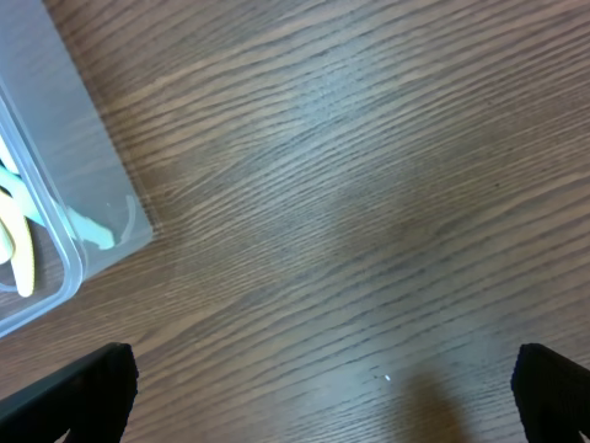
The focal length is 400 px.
depth reading for the spot at (231, 245): 290 millimetres
depth reading for the spot at (23, 307): 329 millimetres
depth reading for the spot at (377, 44): 251 millimetres
